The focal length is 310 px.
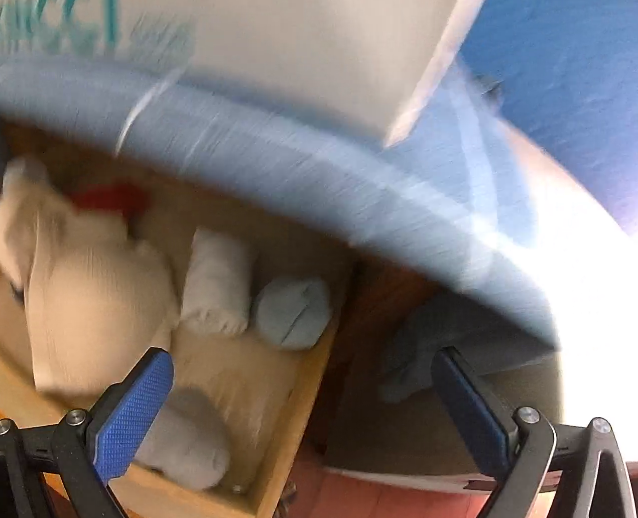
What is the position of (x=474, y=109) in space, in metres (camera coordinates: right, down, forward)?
(0.109, -0.103, 0.177)

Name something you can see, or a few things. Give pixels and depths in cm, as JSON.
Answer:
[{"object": "wooden drawer", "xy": [299, 421], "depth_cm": 18.3}]

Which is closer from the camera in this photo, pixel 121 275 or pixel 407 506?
pixel 121 275

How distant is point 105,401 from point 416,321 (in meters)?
0.181

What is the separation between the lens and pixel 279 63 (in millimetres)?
87

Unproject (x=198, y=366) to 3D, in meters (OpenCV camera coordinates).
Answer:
(-0.105, 0.094, 0.244)

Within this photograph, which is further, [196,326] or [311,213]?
[196,326]

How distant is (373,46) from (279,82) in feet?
0.113

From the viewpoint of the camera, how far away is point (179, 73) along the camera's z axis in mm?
95

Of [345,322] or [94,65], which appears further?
[345,322]

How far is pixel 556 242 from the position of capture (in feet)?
0.596

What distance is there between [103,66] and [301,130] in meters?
0.097

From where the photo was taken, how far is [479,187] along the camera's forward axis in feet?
0.356

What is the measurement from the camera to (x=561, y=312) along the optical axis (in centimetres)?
9.9

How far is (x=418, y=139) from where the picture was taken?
113 mm

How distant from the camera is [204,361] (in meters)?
0.249

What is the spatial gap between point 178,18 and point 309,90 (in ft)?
0.186

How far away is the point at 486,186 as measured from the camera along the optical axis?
4.38 inches
